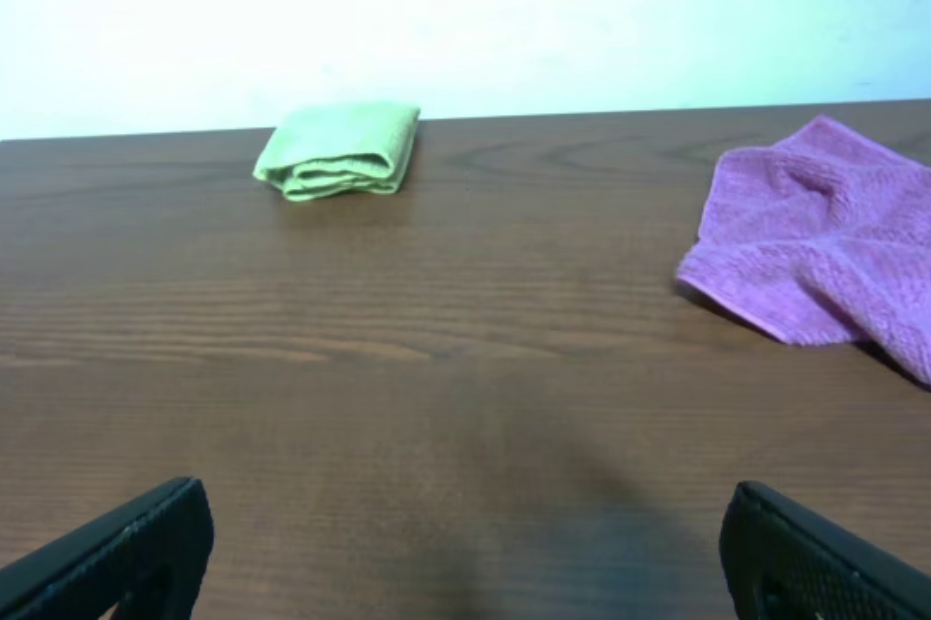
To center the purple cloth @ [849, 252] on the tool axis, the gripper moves 24.0 centimetres right and 4.6 centimetres down.
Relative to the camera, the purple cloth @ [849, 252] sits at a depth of 34.3 centimetres.
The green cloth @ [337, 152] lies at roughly 45.1 centimetres from the camera.
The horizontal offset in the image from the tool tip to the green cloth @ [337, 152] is 10.0 centimetres left.
